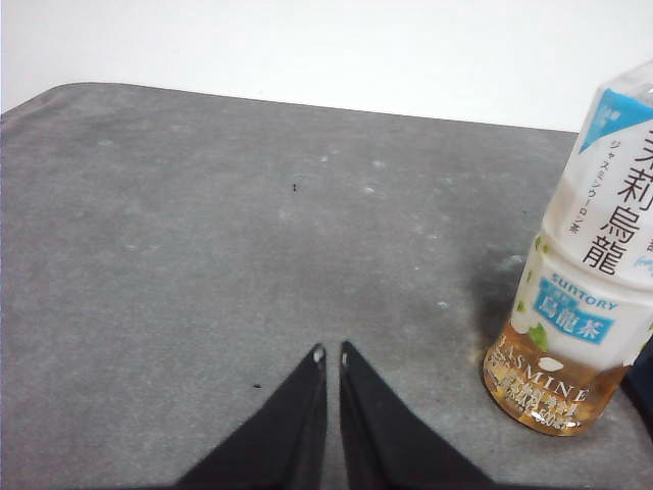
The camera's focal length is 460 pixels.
Can you tell me which is farther away, the point at (256, 349) or the point at (623, 211)? Use a full sentence.
Out of the point at (256, 349) and the point at (623, 211), the one further from the camera is the point at (256, 349).

Which is the far one, the point at (597, 178) or the point at (202, 51)? Use a full sentence.
Between the point at (597, 178) and the point at (202, 51), the more distant from the lens is the point at (202, 51).

Given 45 cm, is the point at (156, 413) nearer the camera than that? Return a boolean.
True

State how much farther from the camera the point at (270, 126) is than the point at (475, 184). Use a full sentence.
Relative to the camera, the point at (270, 126) is deeper than the point at (475, 184) by 8.8 cm.

How far apart, point to point, are the point at (156, 413) and the point at (623, 211)? Use a full sentence.
The point at (156, 413) and the point at (623, 211) sit about 23.4 cm from each other.

So how far is the point at (270, 126) from the point at (597, 178)? Use a full sentence.
The segment joining the point at (270, 126) and the point at (597, 178) has a length of 47.7 cm.

Estimate the true distance between the point at (202, 51) and the point at (475, 184). Use a full sentence.
The real-world distance between the point at (202, 51) and the point at (475, 184) is approximately 41.4 cm.

